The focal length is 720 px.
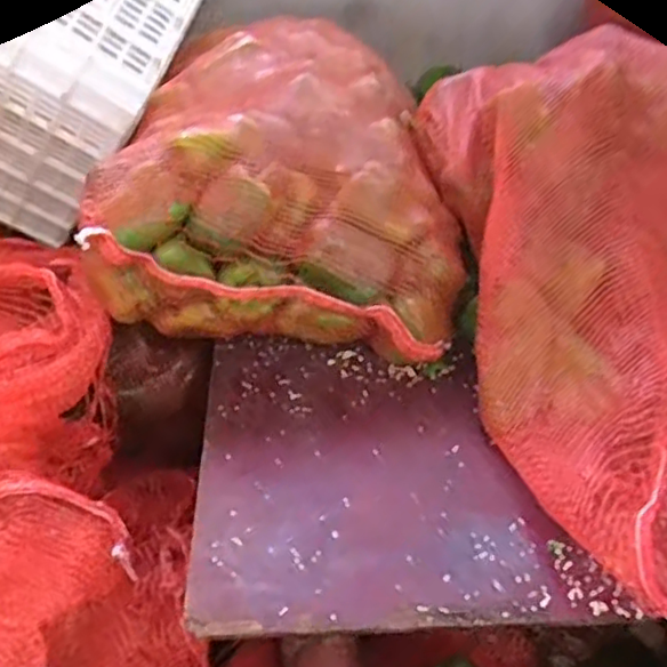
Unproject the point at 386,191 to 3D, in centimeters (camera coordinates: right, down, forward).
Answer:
(6.1, -16.4, 83.4)

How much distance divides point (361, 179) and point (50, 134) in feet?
1.822

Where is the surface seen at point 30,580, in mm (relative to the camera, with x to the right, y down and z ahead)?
(-298, 243, 715)

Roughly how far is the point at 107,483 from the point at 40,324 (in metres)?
0.221

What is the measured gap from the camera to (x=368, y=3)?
5.049ft

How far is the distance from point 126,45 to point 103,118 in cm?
11.9

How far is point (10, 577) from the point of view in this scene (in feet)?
2.355

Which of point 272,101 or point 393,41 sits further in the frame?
point 393,41

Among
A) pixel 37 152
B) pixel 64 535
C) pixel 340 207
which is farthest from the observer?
pixel 37 152

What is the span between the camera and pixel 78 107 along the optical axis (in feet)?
3.381

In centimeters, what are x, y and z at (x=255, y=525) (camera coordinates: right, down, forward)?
(-7.3, 17.9, 67.5)

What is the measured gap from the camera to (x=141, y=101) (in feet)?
3.356

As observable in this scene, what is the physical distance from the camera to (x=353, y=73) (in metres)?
1.045

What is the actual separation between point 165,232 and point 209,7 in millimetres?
1258

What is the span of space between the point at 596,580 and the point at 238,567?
1.034ft

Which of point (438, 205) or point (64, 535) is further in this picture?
point (438, 205)

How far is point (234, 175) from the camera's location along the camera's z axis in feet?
2.575

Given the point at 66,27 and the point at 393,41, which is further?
the point at 393,41

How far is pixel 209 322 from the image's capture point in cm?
87.5

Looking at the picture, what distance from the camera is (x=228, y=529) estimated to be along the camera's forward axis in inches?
26.33

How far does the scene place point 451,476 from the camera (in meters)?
0.735

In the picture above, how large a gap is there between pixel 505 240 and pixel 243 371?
13.72 inches

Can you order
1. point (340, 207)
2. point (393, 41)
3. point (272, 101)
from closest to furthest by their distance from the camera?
1. point (340, 207)
2. point (272, 101)
3. point (393, 41)
